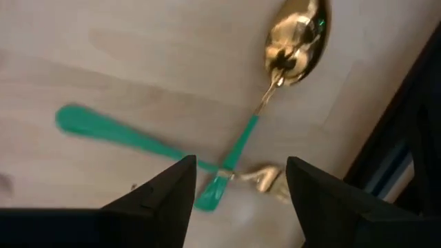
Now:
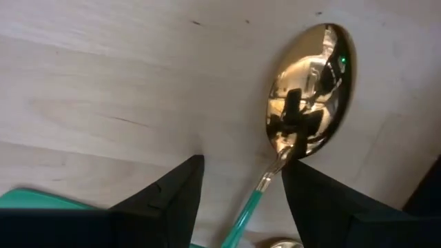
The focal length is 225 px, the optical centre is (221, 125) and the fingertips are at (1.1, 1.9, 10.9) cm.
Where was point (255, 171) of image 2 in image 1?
[252, 101]
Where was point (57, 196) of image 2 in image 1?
[97, 114]
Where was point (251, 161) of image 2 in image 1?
[249, 93]
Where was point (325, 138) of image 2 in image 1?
[303, 74]
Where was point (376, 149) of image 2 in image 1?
[345, 89]
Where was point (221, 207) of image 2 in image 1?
[224, 134]
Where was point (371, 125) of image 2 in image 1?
[342, 70]
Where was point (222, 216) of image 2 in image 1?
[225, 143]
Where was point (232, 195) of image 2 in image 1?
[233, 123]
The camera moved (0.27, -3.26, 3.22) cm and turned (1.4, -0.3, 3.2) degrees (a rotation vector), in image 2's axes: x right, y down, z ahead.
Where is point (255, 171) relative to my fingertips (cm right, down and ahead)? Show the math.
Same point in image 1: (252, 101)
Lens distortion: small
Corrected for the turn = (252, 101) rotated by (-1.4, 0.3, -3.2) degrees = (252, 105)
Shift in y = 105 − 171 = -66 px
Pixels from centre = 105 − 125 = -20 px
Depth = (focal length × move down − pixels from centre × move ahead) / shift = (225 × (-3.26) − (-20) × 3.22) / (-66) = (-733.5 − (-64.4)) / (-66) = -669.1 / (-66) = 10.1 cm
Right of the camera = (x − centre x) × depth / focal length = (255 − 221) × 10.1 / 225 = 1.5 cm
Down from the camera = (y − centre y) × depth / focal length = (171 − 125) × 10.1 / 225 = 2.1 cm
Offset = (right, down, depth) − fingertips = (1.5, 2.1, 10.1) − (1.1, 1.9, 10.9) = (0.4, 0.2, -0.8) cm
Between the fingers? yes
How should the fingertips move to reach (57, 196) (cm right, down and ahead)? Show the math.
Same point in image 1: (97, 114)
Lens distortion: small
Corrected for the turn = (97, 114) rotated by (-1.4, 0.3, -3.2) degrees = (98, 126)
Shift in y = 126 − 196 = -70 px
Pixels from centre = 126 − 125 = 1 px
Depth = (focal length × move down − pixels from centre × move ahead) / shift = (225 × (-3.26) − 1 × 3.22) / (-70) = (-733.5 − 3.22) / (-70) = -736.72 / (-70) = 10.5 cm
Right of the camera ≈ -7.8 cm
Down from the camera ≈ 3.4 cm
Offset = (right, down, depth) − fingertips = (-7.8, 3.4, 10.5) − (1.1, 1.9, 10.9) = (-8.9, 1.5, -0.4) cm
Between the fingers? no
